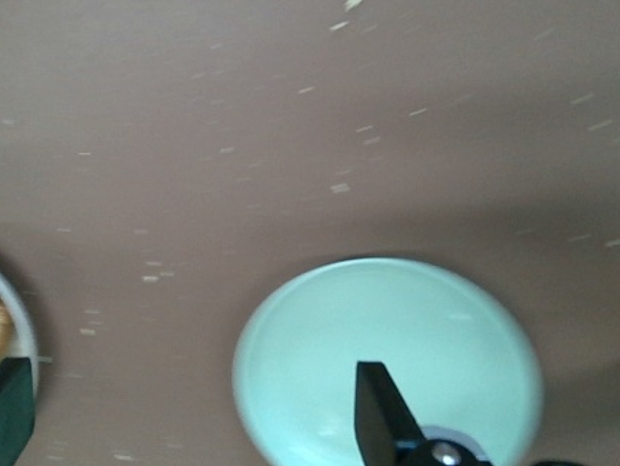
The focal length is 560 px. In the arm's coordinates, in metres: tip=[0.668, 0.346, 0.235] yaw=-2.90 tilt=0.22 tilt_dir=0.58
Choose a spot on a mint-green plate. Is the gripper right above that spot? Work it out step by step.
Mint-green plate: at (459, 359)
Going straight down, the gripper lands at: (287, 195)
Error right in the image: about 0.121 m
Error up in the image: about -0.113 m
Image right, in the arm's axes = (cos(yaw), sin(yaw)) = (cos(-2.90), sin(-2.90)) = (-0.971, -0.239)
Image up, in the arm's axes = (-sin(yaw), cos(yaw)) = (0.239, -0.971)
Move = error right * image right + error up * image up = 0.121 * (-0.971, -0.239) + (-0.113) * (0.239, -0.971) = (-0.144, 0.081) m
New position = tip + move = (0.668, 0.346) + (-0.144, 0.081) = (0.524, 0.427) m
Length of the move = sqrt((-0.144)^2 + 0.081^2) = 0.165 m
Lined up (within 0.02 m)? 0.165 >= 0.02, so no
